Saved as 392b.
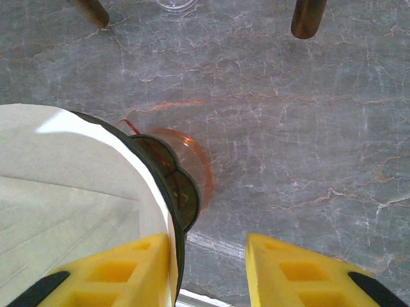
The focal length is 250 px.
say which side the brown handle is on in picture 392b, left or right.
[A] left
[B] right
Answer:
B
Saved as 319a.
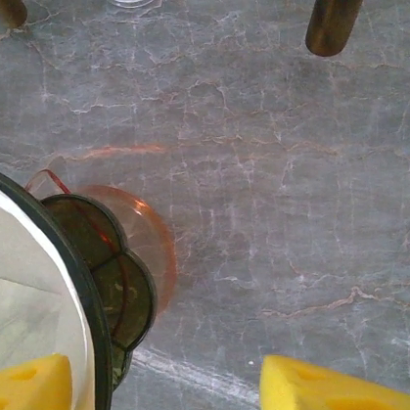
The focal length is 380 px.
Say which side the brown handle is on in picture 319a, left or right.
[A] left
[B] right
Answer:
B
